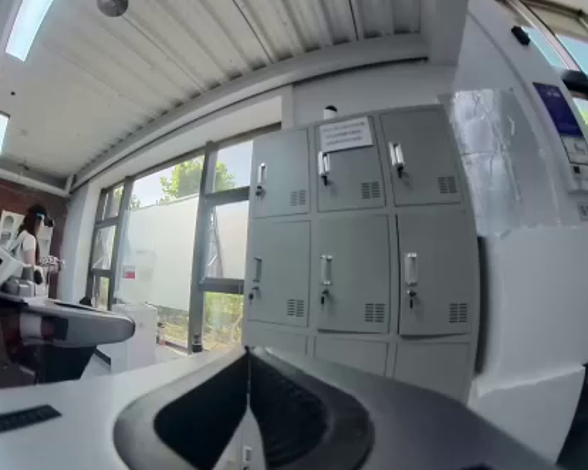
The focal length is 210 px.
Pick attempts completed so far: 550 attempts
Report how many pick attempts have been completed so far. 550 pick attempts have been completed so far.
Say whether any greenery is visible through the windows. Yes, there is.
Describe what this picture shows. A wide-angle view of a room with a bank of grey metal lockers beside large windows, a person off to the left, and a dark gripper over a pale surface in the foreground.
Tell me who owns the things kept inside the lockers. The photo can't show who owns the things inside the lockers.
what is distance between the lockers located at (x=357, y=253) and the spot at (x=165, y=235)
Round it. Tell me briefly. Best guess: 212 centimetres.
